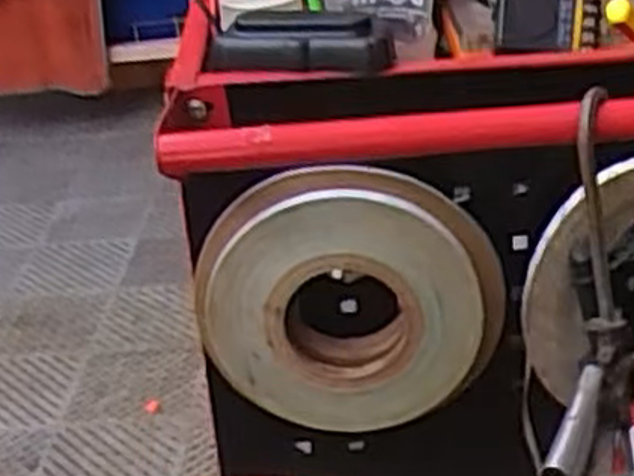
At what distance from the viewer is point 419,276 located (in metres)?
0.617

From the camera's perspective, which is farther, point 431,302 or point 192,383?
point 192,383

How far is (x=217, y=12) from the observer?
0.667 metres

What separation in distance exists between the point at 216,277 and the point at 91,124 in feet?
6.057

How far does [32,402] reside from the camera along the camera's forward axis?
1.652 m

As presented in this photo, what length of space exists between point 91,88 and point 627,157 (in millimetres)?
1881

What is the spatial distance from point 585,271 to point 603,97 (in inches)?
4.78

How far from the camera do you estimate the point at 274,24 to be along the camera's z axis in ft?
2.027

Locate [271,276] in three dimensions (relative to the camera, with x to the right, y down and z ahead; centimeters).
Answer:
(-2.6, 2.3, 62.0)

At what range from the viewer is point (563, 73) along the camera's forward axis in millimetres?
629

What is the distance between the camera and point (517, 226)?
66.2 cm

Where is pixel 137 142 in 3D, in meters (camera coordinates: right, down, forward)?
(-0.394, -0.212, 2.349)

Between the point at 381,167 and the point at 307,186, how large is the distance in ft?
0.151

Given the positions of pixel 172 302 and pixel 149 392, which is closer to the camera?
pixel 149 392

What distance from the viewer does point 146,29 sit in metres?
2.299

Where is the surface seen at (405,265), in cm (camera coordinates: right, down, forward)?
(5.2, 1.6, 61.3)

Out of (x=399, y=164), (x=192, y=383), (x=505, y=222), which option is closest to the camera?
(x=399, y=164)

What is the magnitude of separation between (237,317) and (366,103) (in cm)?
15.2

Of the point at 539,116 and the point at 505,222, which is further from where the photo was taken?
the point at 505,222

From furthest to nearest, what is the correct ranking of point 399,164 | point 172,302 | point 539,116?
1. point 172,302
2. point 399,164
3. point 539,116

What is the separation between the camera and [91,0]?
7.273 ft

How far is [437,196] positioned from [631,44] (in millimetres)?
158

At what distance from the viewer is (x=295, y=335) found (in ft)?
2.166
